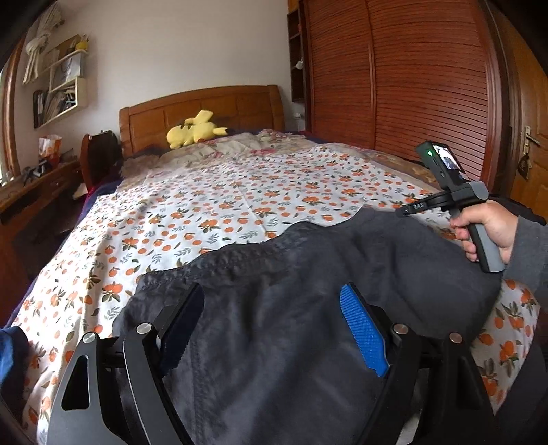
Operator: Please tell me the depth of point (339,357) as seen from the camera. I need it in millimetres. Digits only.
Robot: 156
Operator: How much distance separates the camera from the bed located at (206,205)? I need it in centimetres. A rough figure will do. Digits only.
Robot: 59
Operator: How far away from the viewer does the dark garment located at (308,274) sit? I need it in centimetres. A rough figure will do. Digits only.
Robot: 26
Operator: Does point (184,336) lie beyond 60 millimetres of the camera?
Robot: Yes.
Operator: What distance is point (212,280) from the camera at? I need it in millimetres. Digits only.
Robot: 273
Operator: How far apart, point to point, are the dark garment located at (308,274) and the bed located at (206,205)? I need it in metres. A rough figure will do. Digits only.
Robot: 0.42
